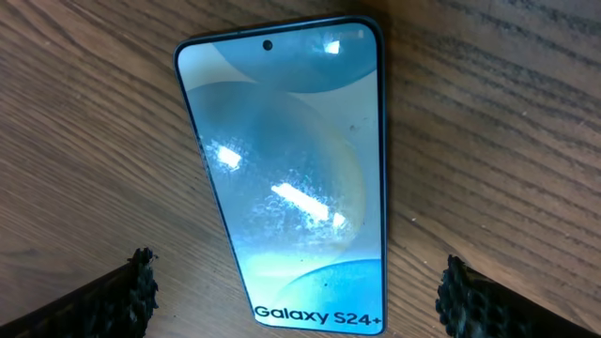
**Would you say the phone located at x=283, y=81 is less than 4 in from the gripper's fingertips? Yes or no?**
Yes.

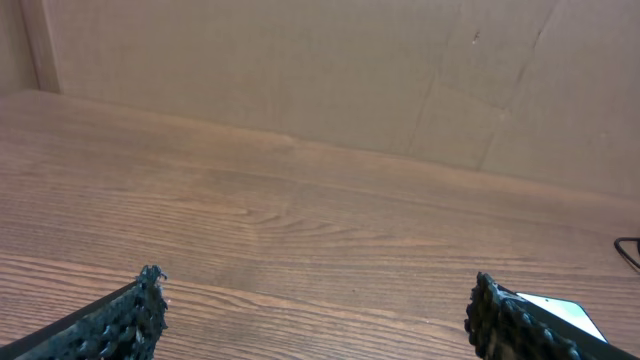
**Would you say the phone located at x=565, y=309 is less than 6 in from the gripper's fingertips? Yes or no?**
No.

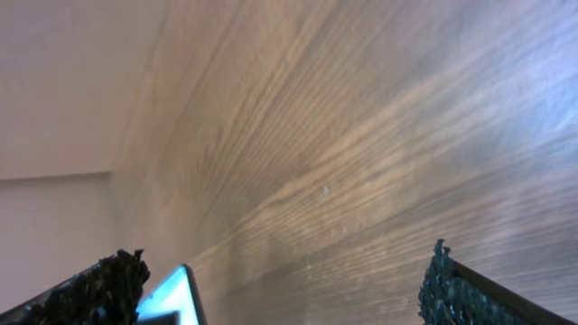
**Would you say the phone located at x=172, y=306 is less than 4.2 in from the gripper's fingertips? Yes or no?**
No.

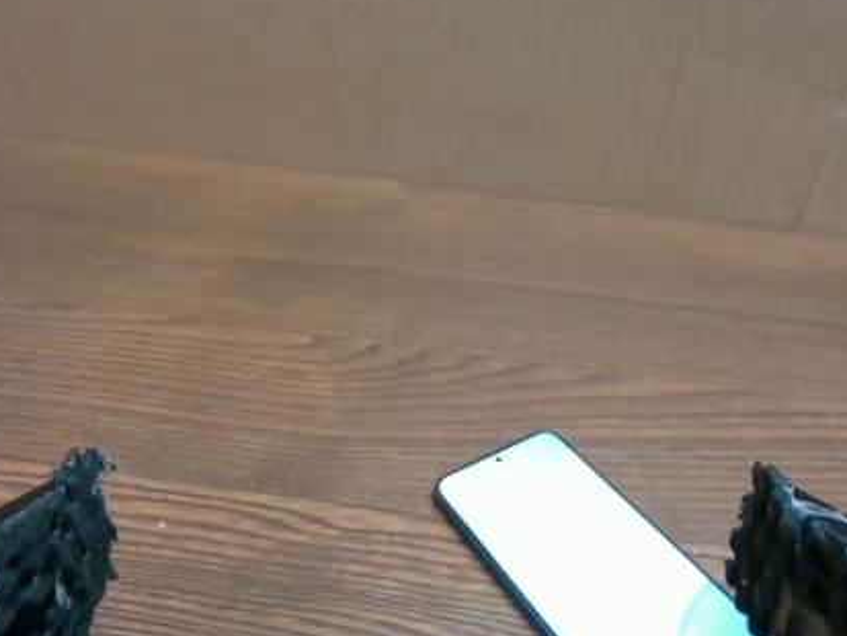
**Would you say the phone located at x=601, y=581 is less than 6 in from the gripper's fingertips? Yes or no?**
No.

